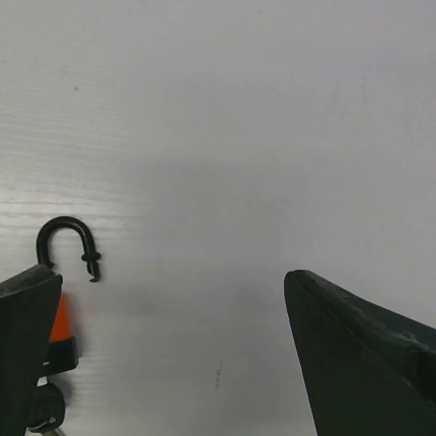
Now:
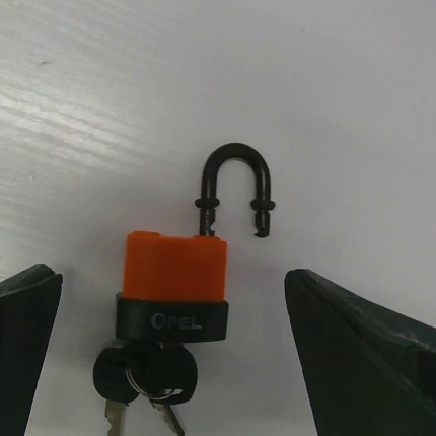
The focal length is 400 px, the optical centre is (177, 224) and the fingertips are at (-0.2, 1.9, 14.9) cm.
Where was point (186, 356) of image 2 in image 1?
[50, 387]
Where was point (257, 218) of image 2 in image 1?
[88, 268]
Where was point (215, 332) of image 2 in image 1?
[67, 363]
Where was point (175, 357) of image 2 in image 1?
[42, 390]
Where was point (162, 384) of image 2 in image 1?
[36, 416]
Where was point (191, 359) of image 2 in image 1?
[54, 389]
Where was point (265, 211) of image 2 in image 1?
[92, 261]
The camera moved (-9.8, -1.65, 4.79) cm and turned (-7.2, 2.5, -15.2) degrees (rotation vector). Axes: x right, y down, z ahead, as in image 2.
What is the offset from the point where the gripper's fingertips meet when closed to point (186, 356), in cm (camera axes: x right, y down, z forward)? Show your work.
In image 1: (50, 387)
Lens distortion: small
Without the rotation = (50, 387) rotated by (7.2, -2.5, 15.2) degrees = (4, 294)
Disparity in x = 4 - 186 = -182 px
Pixels from centre = 4 - 177 = -173 px
Depth = (focal length · move right - pixels from centre · move ahead) / disparity = (400 · (-9.8) - (-173) · 4.79) / (-182) = (-3920 - (-828.67)) / (-182) = -3091.33 / (-182) = 17.0 cm
Right of the camera = (x - centre x) · depth / focal length = (186 - 177) · 17.0 / 400 = 0.4 cm
Down from the camera = (y - centre y) · depth / focal length = (356 - 224) · 17.0 / 400 = 5.6 cm
From the fingertips = (right, down, depth) - fingertips = (0.4, 5.6, 17.0) - (-0.2, 1.9, 14.9) = (0.6, 3.7, 2.1) cm
Would closing now pinch that exact spot? no
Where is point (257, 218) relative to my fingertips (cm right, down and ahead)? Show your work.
In image 1: (88, 268)
Lens distortion: small
Without the rotation = (88, 268) rotated by (7.2, -2.5, 15.2) degrees = (68, 191)
Disparity in x = 68 - 257 = -189 px
Pixels from centre = 68 - 177 = -109 px
Depth = (focal length · move right - pixels from centre · move ahead) / disparity = (400 · (-9.8) - (-109) · 4.79) / (-189) = (-3920 - (-522.11)) / (-189) = -3397.89 / (-189) = 18.0 cm
Right of the camera = (x - centre x) · depth / focal length = (257 - 177) · 18.0 / 400 = 3.6 cm
Down from the camera = (y - centre y) · depth / focal length = (218 - 224) · 18.0 / 400 = -0.3 cm
From the fingertips = (right, down, depth) - fingertips = (3.6, -0.3, 18.0) - (-0.2, 1.9, 14.9) = (3.8, -2.2, 3.1) cm
Would closing now pinch that exact spot? no
